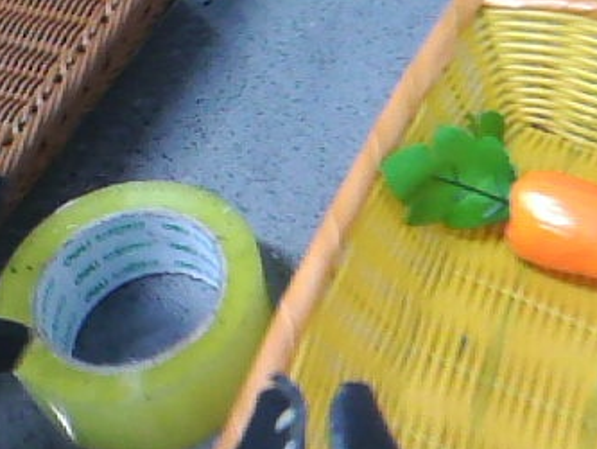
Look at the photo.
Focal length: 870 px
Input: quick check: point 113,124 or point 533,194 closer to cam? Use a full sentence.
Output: Between point 113,124 and point 533,194, the one more in the foreground is point 533,194.
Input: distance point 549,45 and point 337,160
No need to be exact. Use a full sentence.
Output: The distance of point 549,45 from point 337,160 is about 12 cm.
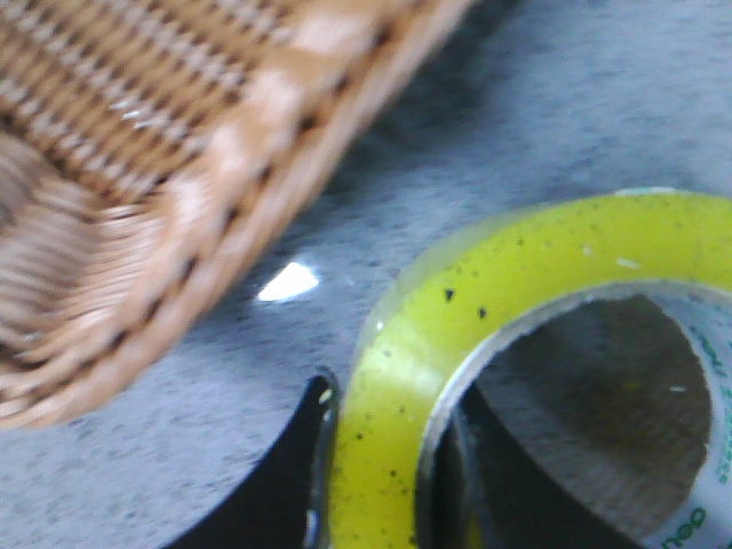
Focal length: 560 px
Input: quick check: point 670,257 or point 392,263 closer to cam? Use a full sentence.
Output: Between point 670,257 and point 392,263, the one more in the foreground is point 670,257.
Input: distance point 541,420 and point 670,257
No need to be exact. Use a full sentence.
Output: The distance of point 541,420 from point 670,257 is about 11 cm.
